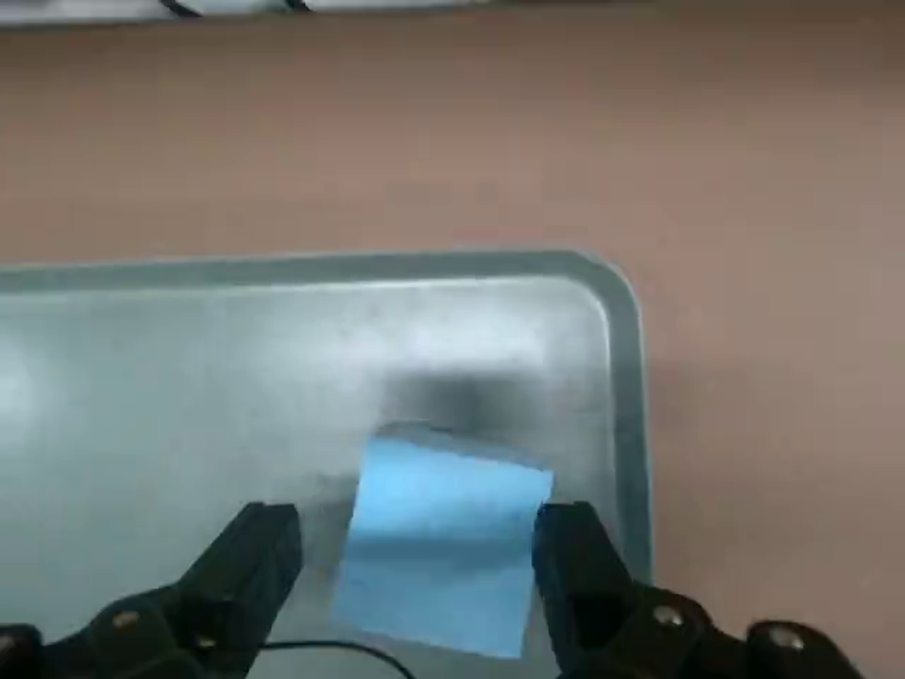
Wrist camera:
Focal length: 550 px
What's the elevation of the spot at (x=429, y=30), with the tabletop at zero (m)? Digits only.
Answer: 0.000
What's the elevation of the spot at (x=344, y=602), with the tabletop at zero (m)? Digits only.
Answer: 0.062
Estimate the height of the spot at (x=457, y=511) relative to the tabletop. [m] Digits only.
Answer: 0.062
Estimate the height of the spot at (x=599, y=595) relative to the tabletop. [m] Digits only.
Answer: 0.137
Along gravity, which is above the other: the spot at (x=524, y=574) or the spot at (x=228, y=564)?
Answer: spot at (x=228, y=564)
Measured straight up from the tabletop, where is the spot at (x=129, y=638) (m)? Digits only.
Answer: 0.153
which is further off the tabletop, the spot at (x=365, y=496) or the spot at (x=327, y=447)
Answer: spot at (x=365, y=496)
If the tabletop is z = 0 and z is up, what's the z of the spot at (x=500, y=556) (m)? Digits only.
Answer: 0.062
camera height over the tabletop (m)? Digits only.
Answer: 0.240
